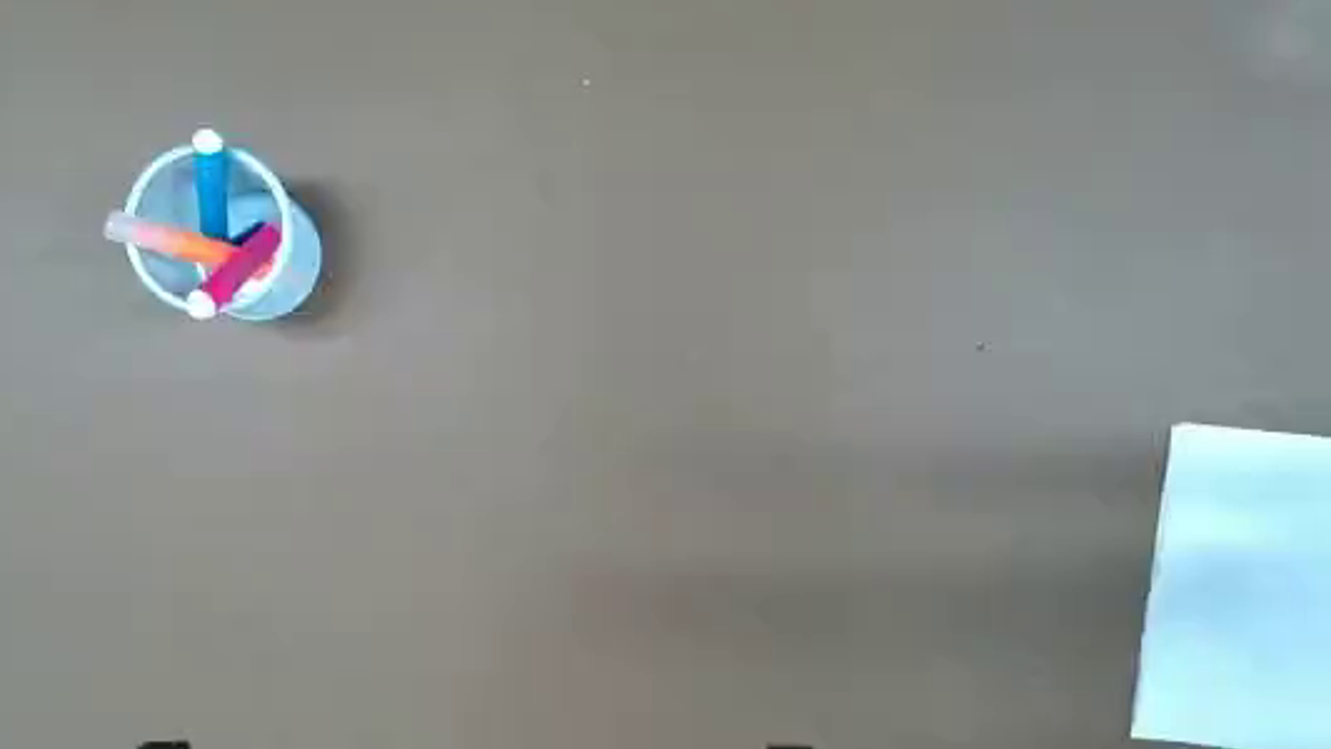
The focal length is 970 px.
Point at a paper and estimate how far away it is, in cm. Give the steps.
Pixel: (1234, 675)
Opposite edges: (1230, 746), (1267, 434)
Size in the image = sqrt((1267 - 1230)**2 + (746 - 434)**2) = 314 px
Real size ~ 20.9 cm
Depth = focal length * real size / size in the image = 970 * 20.9 / 314 = 64.6 cm
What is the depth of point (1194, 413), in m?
0.626
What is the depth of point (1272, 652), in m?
0.635
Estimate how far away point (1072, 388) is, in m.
0.626
